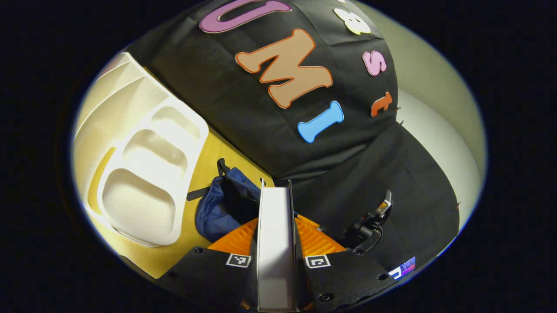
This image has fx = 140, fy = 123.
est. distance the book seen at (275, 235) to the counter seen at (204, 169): 0.435 meters
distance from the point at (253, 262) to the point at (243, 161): 0.718 meters
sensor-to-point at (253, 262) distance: 0.066 meters
